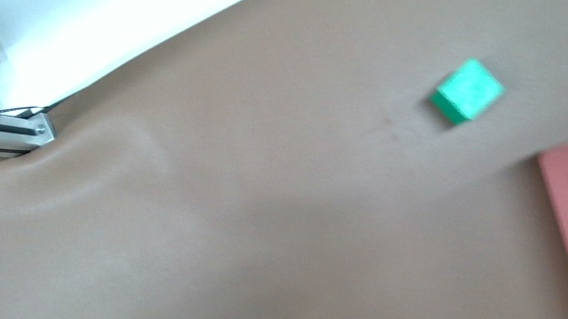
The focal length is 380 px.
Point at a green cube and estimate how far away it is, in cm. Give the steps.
Location: (471, 90)
Edges: (450, 75), (483, 110)
Apparent size = √((483 − 450)² + (110 − 75)²) = 48 px
Physical size ≈ 5.2 cm
Depth = focal length × physical size / apparent size = 380 × 5.2 / 48 = 41.2 cm
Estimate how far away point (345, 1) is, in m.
0.451
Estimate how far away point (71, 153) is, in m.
0.499
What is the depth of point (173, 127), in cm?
48.4
